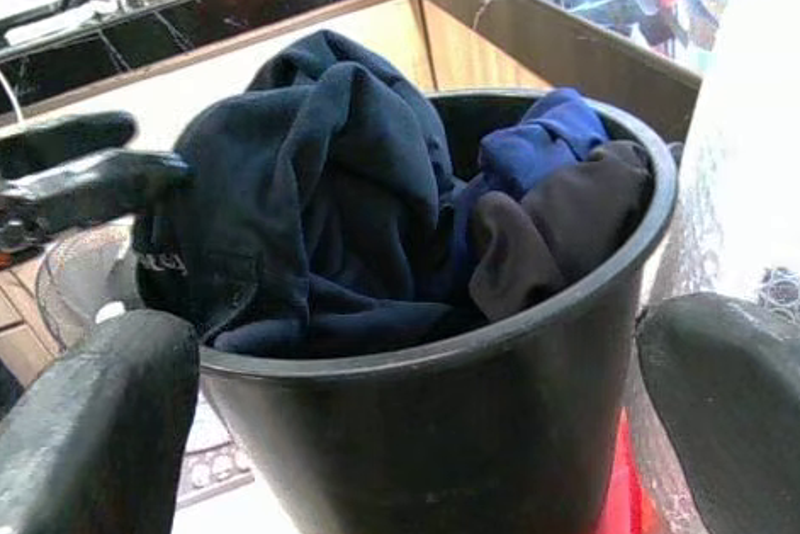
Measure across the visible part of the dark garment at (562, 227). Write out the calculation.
Actual span ≈ 8.5 cm
Opposite edges: (479, 262), (651, 190)
Apparent span = √((651 − 479)² + (262 − 190)²) = 186 px
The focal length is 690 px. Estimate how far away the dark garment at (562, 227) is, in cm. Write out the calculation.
Distance from the camera = focal length × actual span ÷ apparent span = 690 × 8.5 ÷ 186 = 31.5 cm
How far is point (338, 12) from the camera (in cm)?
115.4
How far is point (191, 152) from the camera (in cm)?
32.6
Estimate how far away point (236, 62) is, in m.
1.17
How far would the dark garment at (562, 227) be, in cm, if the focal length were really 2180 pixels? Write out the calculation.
Distance from the camera = focal length × actual span ÷ apparent span = 2180 × 8.5 ÷ 186 = 99.6 cm
